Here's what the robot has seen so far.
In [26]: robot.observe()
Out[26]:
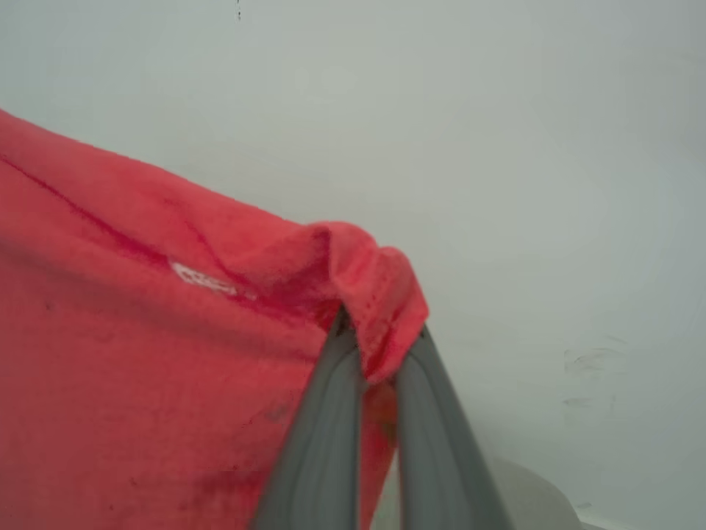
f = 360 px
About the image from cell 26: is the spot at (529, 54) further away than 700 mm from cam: nope
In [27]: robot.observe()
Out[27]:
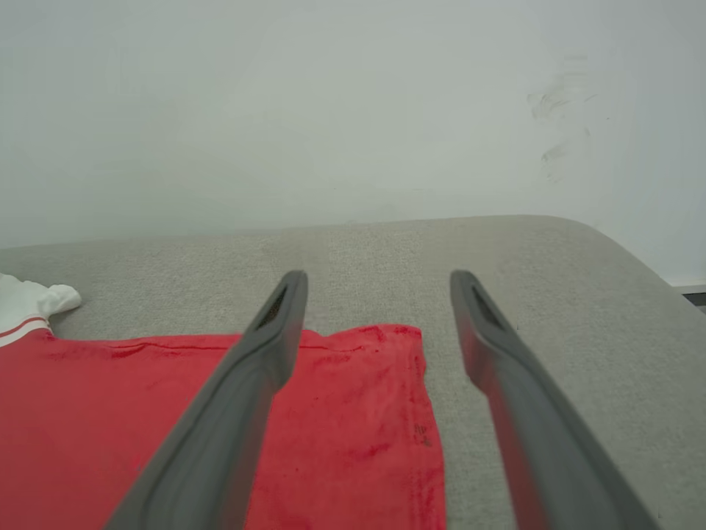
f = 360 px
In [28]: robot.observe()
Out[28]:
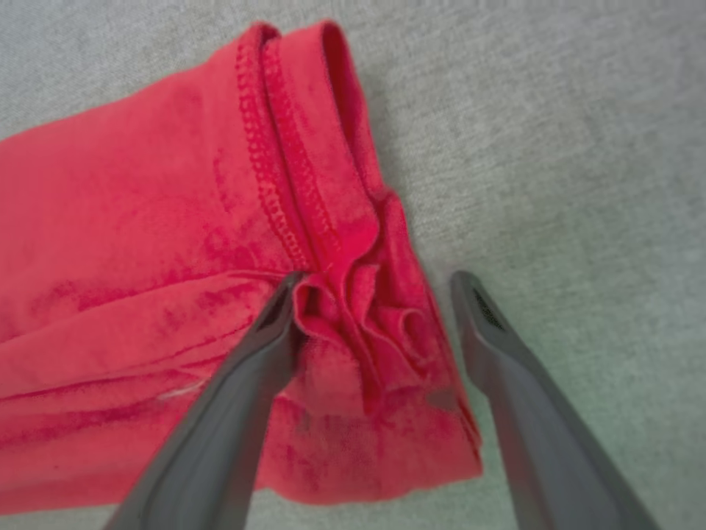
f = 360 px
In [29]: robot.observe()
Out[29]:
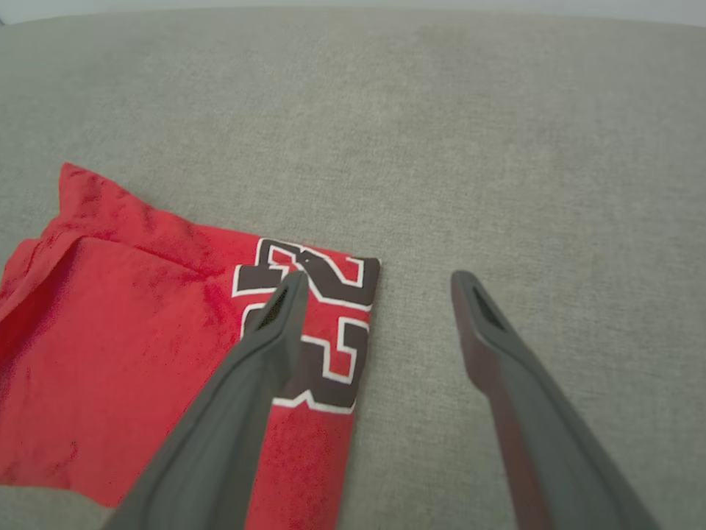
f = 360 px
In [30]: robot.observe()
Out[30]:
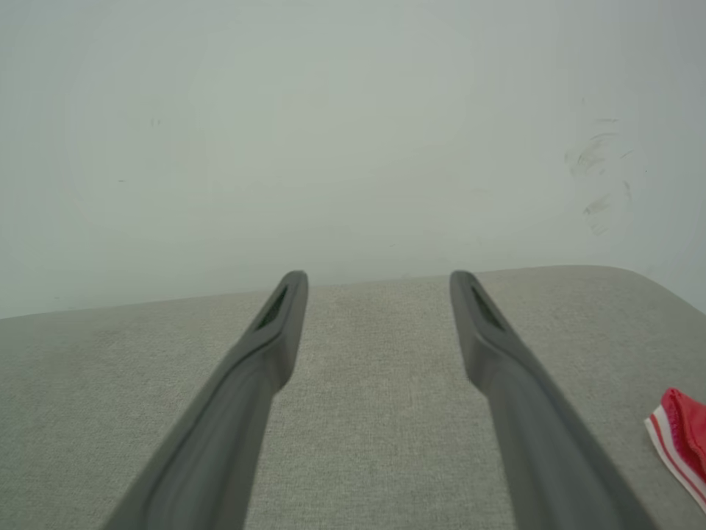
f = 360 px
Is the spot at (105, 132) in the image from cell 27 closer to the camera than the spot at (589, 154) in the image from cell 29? nope
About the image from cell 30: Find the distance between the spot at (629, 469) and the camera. 212 mm
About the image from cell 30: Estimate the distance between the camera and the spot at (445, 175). 620 mm
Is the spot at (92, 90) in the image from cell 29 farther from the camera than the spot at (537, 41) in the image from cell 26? nope
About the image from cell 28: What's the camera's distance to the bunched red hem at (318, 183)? 88 mm
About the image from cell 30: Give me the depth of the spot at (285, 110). 604 mm
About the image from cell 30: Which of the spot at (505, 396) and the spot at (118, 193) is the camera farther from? the spot at (118, 193)
